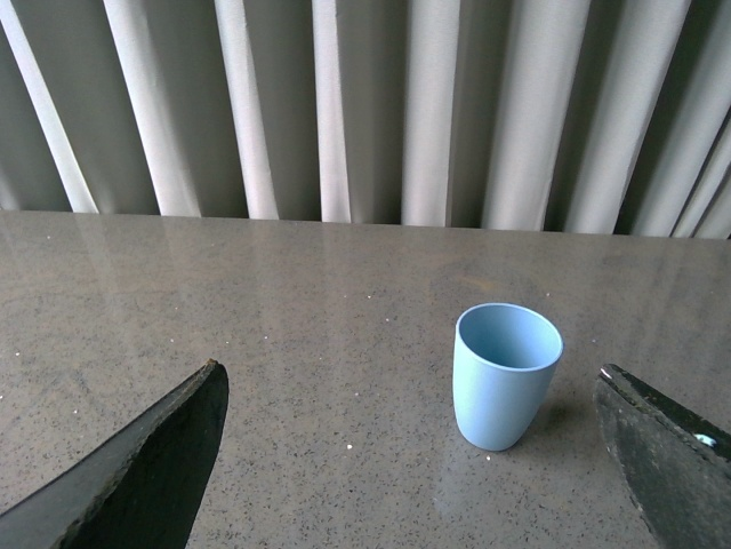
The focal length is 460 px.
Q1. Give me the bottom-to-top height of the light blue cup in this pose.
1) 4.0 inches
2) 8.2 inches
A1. 1) 4.0 inches

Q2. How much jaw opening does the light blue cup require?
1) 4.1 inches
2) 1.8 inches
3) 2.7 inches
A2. 3) 2.7 inches

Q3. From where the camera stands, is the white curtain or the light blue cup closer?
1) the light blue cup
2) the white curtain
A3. 1) the light blue cup

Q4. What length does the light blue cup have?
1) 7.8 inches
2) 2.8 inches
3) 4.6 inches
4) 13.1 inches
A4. 3) 4.6 inches

